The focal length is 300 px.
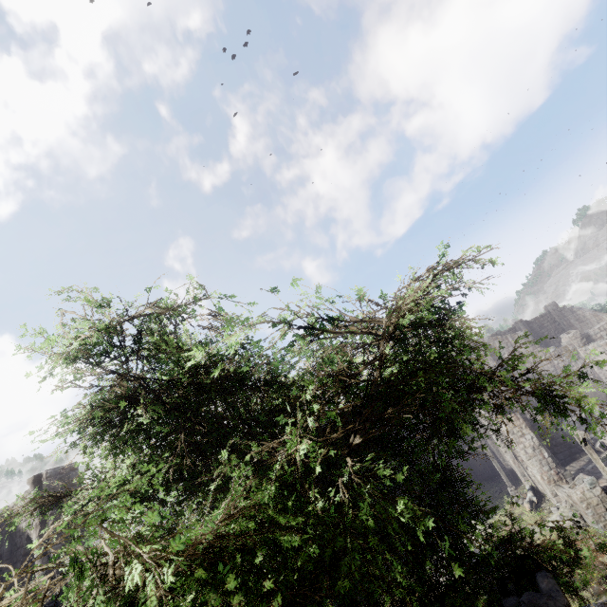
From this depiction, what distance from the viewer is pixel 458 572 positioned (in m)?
3.15

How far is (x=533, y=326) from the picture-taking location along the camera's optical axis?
43969 mm

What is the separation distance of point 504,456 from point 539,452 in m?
9.70

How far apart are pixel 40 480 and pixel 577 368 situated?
4636cm

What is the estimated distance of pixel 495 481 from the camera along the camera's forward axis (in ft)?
102

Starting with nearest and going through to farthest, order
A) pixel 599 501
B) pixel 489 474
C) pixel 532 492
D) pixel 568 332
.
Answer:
pixel 599 501 → pixel 532 492 → pixel 489 474 → pixel 568 332

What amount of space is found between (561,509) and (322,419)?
23626 mm

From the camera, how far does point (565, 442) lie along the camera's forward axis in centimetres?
2433

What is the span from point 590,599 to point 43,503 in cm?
1884

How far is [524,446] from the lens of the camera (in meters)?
20.6

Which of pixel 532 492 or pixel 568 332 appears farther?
pixel 568 332

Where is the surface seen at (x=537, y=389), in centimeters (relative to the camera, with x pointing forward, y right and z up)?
(420, 323, -119)

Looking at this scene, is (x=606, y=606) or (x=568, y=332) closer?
(x=606, y=606)

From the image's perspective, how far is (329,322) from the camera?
3.17 meters

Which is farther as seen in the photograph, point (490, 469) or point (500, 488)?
point (490, 469)

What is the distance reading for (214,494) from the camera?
15.4 ft

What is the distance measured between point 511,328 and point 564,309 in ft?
21.6

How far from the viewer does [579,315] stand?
38656mm

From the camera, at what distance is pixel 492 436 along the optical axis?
2656cm

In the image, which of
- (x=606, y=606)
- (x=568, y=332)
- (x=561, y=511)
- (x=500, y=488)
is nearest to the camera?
(x=606, y=606)

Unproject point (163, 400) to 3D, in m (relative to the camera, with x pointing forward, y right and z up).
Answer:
(4.59, -2.12, -1.47)

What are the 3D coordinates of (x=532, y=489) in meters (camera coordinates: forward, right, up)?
(22.92, 17.30, -14.08)

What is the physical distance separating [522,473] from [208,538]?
3076 cm
